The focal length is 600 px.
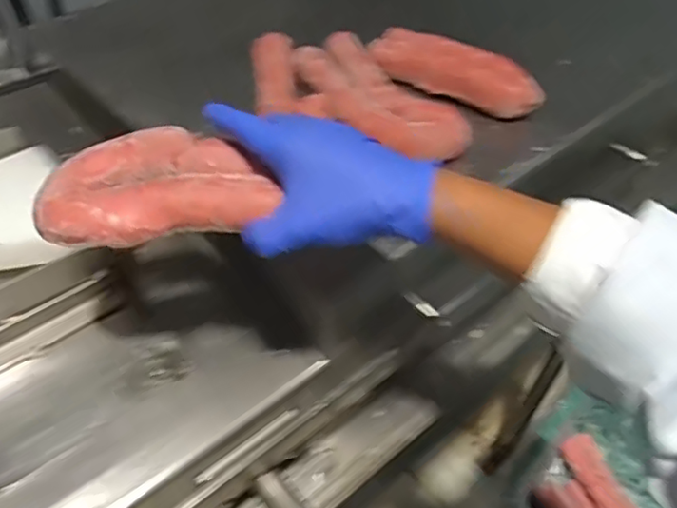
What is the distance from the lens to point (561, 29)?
56.98 inches

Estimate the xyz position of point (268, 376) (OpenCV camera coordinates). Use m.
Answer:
(-0.060, 0.104, 0.517)

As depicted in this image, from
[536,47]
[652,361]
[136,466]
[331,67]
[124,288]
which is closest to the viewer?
[652,361]

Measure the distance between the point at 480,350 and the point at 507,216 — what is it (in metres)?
0.35

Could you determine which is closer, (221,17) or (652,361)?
(652,361)

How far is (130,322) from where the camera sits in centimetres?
55.2

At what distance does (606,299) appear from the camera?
0.33m

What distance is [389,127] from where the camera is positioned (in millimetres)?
592

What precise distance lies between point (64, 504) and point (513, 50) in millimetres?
1554

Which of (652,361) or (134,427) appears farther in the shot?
(134,427)

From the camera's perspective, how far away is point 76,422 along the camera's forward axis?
0.48 metres

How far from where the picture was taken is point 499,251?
13.19 inches

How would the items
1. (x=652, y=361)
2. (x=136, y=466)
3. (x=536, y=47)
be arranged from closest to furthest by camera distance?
(x=652, y=361)
(x=136, y=466)
(x=536, y=47)

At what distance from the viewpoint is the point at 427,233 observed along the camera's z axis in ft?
1.13

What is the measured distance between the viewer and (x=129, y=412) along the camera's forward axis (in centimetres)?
49.2

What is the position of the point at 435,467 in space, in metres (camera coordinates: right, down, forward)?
(0.234, 0.513, 1.455)

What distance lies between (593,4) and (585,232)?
3.948 ft

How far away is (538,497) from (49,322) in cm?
70.0

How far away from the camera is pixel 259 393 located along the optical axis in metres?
0.51

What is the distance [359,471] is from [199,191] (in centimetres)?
32.2

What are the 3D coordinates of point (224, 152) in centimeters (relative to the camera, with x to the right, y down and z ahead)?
(-7.7, -6.9, 41.0)

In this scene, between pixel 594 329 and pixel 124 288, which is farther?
pixel 124 288

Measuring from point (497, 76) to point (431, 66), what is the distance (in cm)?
7.5
